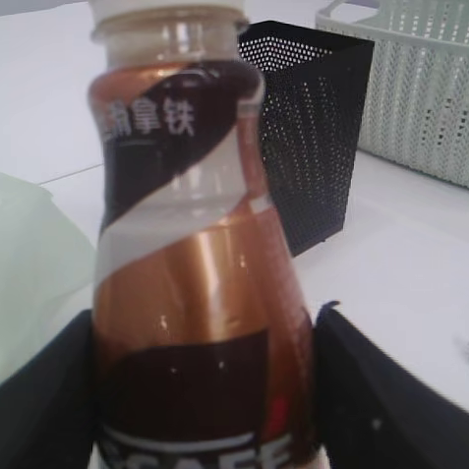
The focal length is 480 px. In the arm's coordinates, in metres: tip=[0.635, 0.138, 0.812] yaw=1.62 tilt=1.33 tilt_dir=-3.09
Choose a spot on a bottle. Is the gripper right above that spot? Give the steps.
Bottle: pixel (190, 294)
Spot straight below the gripper: (208, 347)
Error right in the picture ≈ -0.004 m
Error up in the picture ≈ -0.018 m, ignoring height (the point only appears above the landing spot because of the viewpoint)
Picture right, in the arm's axes = (cos(yaw), sin(yaw)) = (cos(1.62), sin(1.62)) = (-0.049, 0.999)
Picture up, in the arm's axes = (-sin(yaw), cos(yaw)) = (-0.999, -0.049)
Move = error right · picture right + error up · picture up = -0.004 · (-0.049, 0.999) + (-0.018) · (-0.999, -0.049) = (0.018, -0.003) m
New position = tip + move = (0.635, 0.138) + (0.018, -0.003) = (0.653, 0.135) m
Length of the move = √(0.018² + (-0.003)²) = 0.018 m
Lined up (within 0.02 m)? 0.018 < 0.02, so yes
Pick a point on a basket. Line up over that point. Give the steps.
Basket: pixel (436, 88)
Spot straight below the gripper: (208, 347)
Error right in the picture ≈ 0.141 m
Error up in the picture ≈ 0.214 m
Picture right, in the arm's axes = (cos(yaw), sin(yaw)) = (cos(1.62), sin(1.62)) = (-0.049, 0.999)
Picture up, in the arm's axes = (-sin(yaw), cos(yaw)) = (-0.999, -0.049)
Move = error right · picture right + error up · picture up = 0.141 · (-0.049, 0.999) + 0.214 · (-0.999, -0.049) = (-0.221, 0.130) m
New position = tip + move = (0.635, 0.138) + (-0.221, 0.130) = (0.414, 0.268) m
Length of the move = √((-0.221)² + 0.130²) = 0.256 m
Lined up before the move (within 0.02 m)? 0.256 ≥ 0.02, so no
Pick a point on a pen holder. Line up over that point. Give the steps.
Pen holder: pixel (313, 128)
Spot straight below the gripper: (208, 347)
Error right in the picture ≈ 0.048 m
Error up in the picture ≈ 0.128 m
Picture right, in the arm's axes = (cos(yaw), sin(yaw)) = (cos(1.62), sin(1.62)) = (-0.049, 0.999)
Picture up, in the arm's axes = (-sin(yaw), cos(yaw)) = (-0.999, -0.049)
Move = error right · picture right + error up · picture up = 0.048 · (-0.049, 0.999) + 0.128 · (-0.999, -0.049) = (-0.130, 0.042) m
New position = tip + move = (0.635, 0.138) + (-0.130, 0.042) = (0.505, 0.180) m
Length of the move = √((-0.130)² + 0.042²) = 0.137 m
Lined up before the move (within 0.02 m)? 0.137 ≥ 0.02, so no
